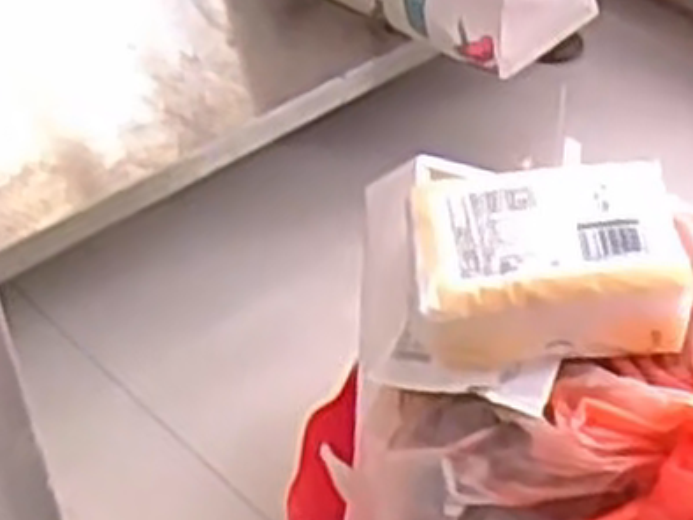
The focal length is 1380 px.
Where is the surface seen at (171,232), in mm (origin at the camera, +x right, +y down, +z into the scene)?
(-106, -16, 853)

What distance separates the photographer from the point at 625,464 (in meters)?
0.544

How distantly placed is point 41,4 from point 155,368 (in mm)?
506

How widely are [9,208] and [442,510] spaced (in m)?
0.334

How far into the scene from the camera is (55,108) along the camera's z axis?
125.0 centimetres

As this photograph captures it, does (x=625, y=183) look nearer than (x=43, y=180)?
Yes

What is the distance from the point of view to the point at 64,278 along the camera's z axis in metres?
0.816

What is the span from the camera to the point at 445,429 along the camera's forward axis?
1.937 ft

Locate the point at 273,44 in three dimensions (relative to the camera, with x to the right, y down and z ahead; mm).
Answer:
(-46, -137, 888)

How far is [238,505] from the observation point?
72.1 cm

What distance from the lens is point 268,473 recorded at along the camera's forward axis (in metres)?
0.737

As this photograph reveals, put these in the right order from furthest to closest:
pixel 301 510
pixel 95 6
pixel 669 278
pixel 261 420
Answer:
pixel 95 6 → pixel 261 420 → pixel 301 510 → pixel 669 278

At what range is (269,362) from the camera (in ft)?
2.596

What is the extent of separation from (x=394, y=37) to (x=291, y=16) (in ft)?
0.269

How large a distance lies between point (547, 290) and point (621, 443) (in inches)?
2.69

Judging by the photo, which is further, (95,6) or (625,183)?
(95,6)

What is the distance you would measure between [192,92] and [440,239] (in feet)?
0.981

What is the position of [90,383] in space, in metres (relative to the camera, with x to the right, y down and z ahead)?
(-0.139, 0.068, 0.765)

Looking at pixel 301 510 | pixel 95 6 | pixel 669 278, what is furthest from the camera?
pixel 95 6

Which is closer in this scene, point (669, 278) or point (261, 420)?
point (669, 278)

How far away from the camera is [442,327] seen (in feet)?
1.841

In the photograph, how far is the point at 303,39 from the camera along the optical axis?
35.31 inches

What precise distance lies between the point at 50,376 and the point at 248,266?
0.151m
